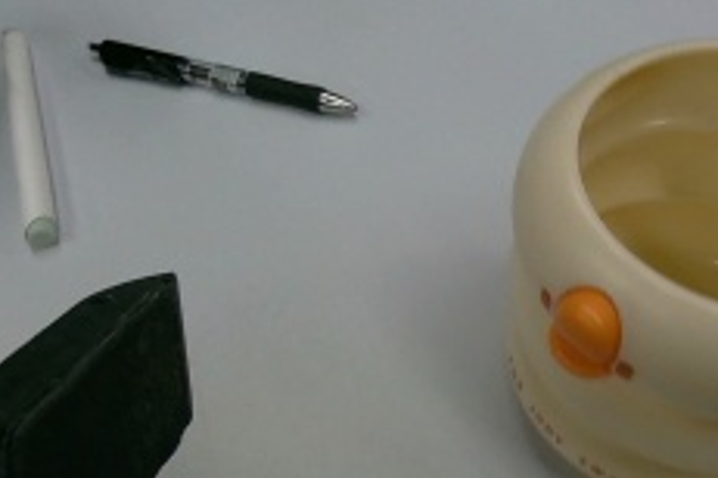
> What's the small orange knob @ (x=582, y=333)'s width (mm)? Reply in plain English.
The real width of the small orange knob @ (x=582, y=333) is roughly 15 millimeters.
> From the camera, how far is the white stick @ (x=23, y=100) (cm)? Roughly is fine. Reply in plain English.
In this image, the depth of the white stick @ (x=23, y=100) is roughly 31 centimeters.
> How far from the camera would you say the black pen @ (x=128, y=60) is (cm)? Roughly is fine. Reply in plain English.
The black pen @ (x=128, y=60) sits 33 centimeters from the camera.
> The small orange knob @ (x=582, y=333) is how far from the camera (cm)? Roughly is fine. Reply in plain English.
The small orange knob @ (x=582, y=333) has a depth from the camera of 14 centimeters.
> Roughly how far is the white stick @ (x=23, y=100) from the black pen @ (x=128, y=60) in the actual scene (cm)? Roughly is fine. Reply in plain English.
The white stick @ (x=23, y=100) and the black pen @ (x=128, y=60) are 5 centimeters apart.
